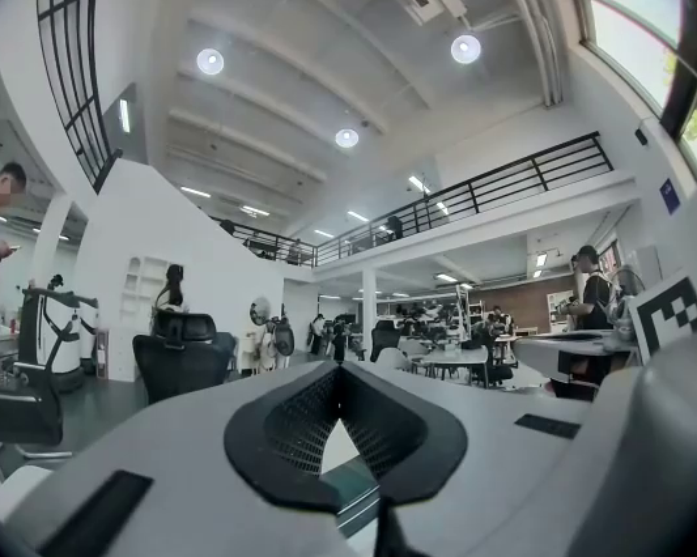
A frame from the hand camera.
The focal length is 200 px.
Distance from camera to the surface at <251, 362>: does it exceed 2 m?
yes
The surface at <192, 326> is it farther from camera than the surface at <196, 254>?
no
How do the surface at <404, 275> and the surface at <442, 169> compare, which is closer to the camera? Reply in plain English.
The surface at <404, 275> and the surface at <442, 169> differ in depth, and the closer of them is the surface at <442, 169>.
